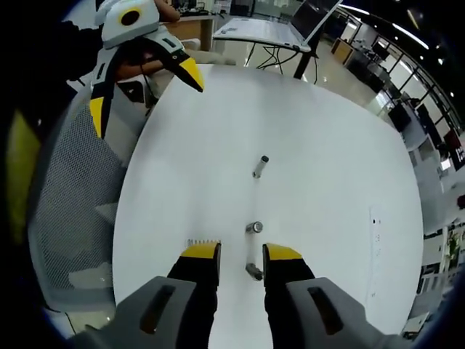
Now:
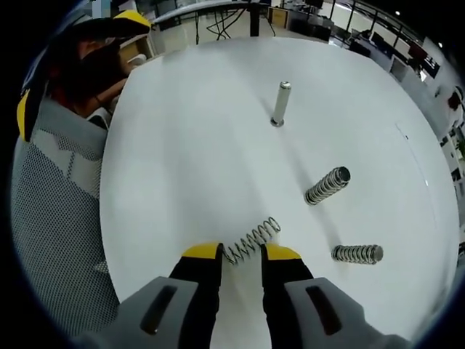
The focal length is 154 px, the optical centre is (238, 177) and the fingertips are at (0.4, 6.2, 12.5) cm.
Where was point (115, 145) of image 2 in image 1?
[149, 139]
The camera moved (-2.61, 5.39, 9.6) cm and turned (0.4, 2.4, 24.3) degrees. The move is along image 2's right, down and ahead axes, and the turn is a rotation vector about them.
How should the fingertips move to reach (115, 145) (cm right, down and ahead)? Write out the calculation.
Same point in image 1: (149, 139)
Lens distortion: too large to triangulate
Estimated depth: about 17.5 cm
Right of the camera: about -18.9 cm
Down from the camera: about -4.8 cm
Offset = (right, down, depth) - fingertips = (-18.9, -4.8, 17.5) - (0.4, 6.2, 12.5) = (-19.3, -11.0, 5.0) cm
Between the fingers? no
